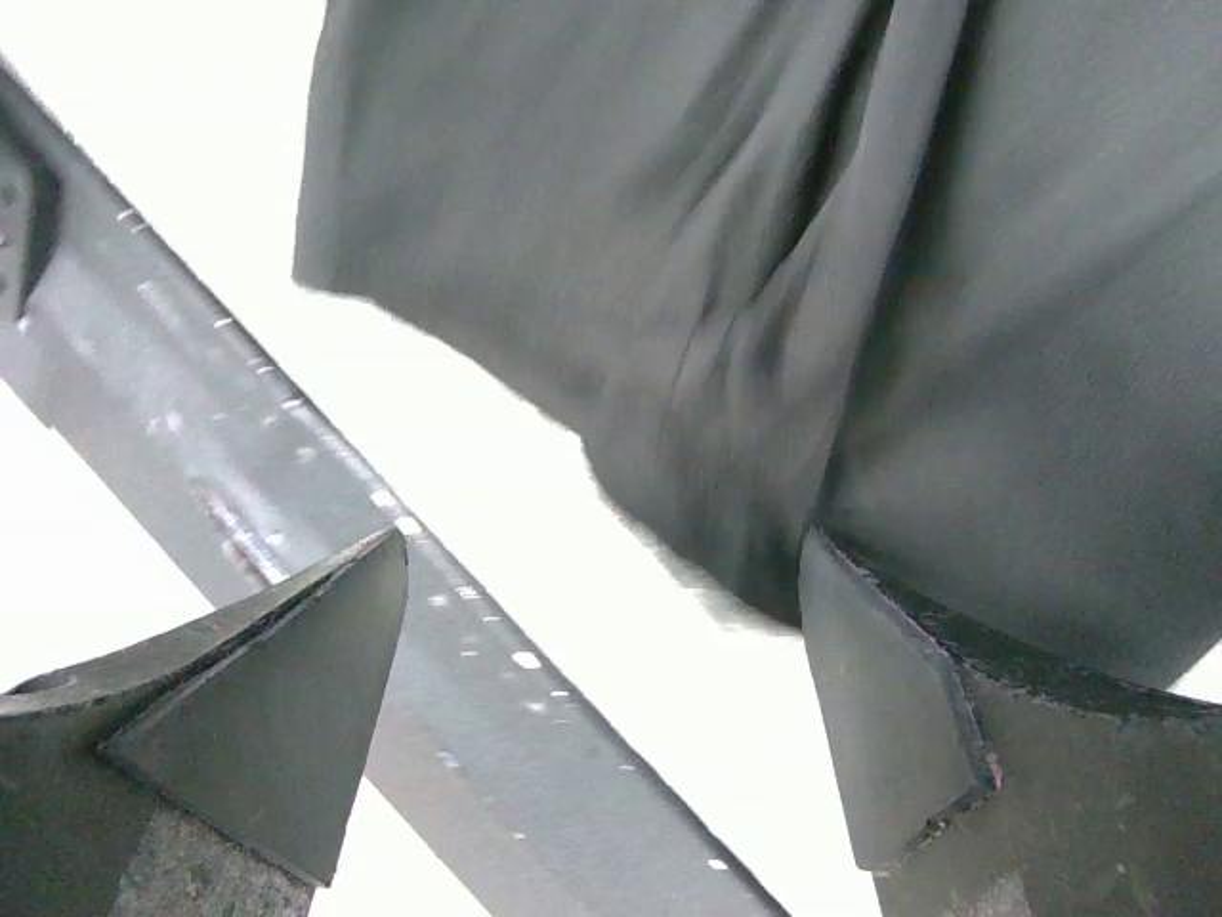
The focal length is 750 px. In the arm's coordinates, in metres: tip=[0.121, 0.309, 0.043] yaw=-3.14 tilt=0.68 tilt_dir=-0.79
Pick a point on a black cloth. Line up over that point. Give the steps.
Black cloth: at (863, 268)
Spot straight below the gripper: (665, 492)
Gap right in the picture ≈ 0.039 m
Gap up in the picture ≈ 0.054 m
Picture right, in the arm's axes = (cos(yaw), sin(yaw)) = (cos(-3.14), sin(-3.14)) = (-1.000, -0.002)
Picture up, in the arm's axes = (-sin(yaw), cos(yaw)) = (0.002, -1.000)
Move = gap right * picture right + gap up * picture up = 0.039 * (-1.000, -0.002) + 0.054 * (0.002, -1.000) = (-0.039, -0.054) m
Goal = tip + move = (0.121, 0.309) + (-0.039, -0.054) = (0.082, 0.255) m
Length of the move = sqrt((-0.039)^2 + (-0.054)^2) = 0.067 m
Lined up to begin with (within 0.02 m)? 0.067 >= 0.02, so no
